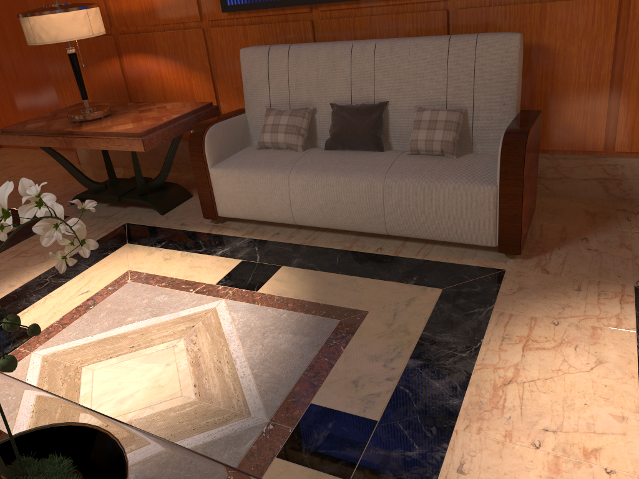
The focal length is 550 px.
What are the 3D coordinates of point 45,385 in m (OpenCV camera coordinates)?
(-1.05, 0.64, 2.11)

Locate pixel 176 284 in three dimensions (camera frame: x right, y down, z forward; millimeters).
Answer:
(-700, 326, 2703)

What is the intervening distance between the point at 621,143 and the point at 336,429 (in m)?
2.10

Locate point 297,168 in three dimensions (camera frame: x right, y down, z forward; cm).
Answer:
(-11, -26, 290)

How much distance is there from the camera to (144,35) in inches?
151

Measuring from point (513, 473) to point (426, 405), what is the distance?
34 cm

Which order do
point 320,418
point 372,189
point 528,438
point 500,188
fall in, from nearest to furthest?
point 528,438
point 320,418
point 500,188
point 372,189

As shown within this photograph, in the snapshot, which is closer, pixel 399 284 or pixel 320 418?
pixel 320 418

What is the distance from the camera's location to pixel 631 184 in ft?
9.56

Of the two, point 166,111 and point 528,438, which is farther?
point 166,111

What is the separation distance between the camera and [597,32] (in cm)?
265

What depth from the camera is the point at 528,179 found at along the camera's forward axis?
246cm

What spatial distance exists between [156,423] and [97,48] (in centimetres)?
313

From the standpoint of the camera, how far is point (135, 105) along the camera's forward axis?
379 centimetres

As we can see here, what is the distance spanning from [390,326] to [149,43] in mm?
2743

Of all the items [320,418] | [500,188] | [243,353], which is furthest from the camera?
[500,188]

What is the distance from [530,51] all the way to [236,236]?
6.02 ft

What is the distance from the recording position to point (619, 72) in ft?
8.85

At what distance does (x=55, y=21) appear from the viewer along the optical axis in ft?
10.2

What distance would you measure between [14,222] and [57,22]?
55.1 inches

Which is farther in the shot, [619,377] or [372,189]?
[372,189]

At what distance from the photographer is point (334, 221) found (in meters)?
2.87

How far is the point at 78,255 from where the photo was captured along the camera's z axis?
313 cm
